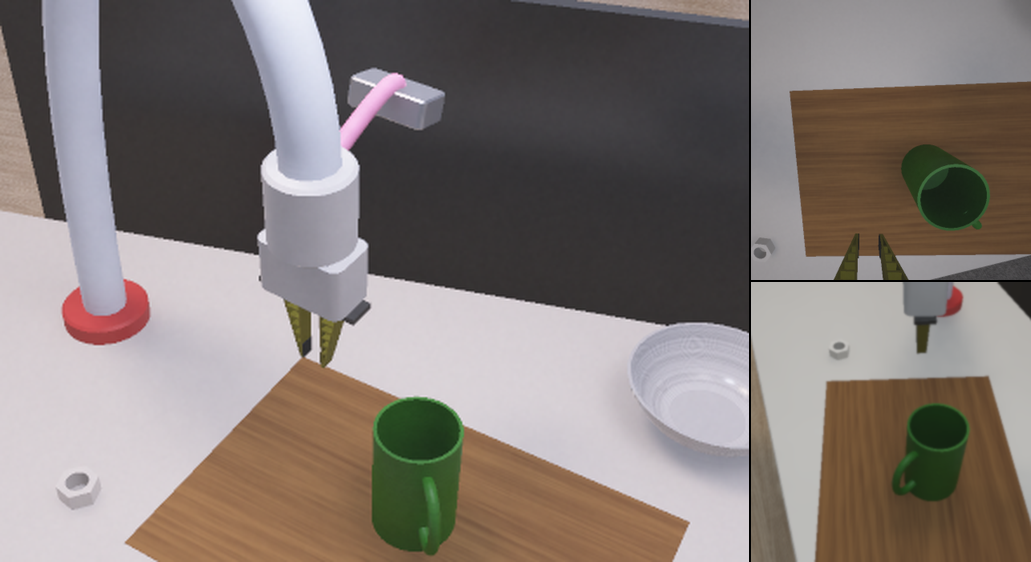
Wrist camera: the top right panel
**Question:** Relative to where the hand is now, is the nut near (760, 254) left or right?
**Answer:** left

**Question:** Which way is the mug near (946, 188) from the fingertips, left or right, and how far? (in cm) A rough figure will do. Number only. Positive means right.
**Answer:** +11

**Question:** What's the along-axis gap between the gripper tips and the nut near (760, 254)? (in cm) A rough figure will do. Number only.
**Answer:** 15

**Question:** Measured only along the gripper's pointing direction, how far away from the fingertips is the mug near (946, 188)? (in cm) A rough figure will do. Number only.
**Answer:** 13

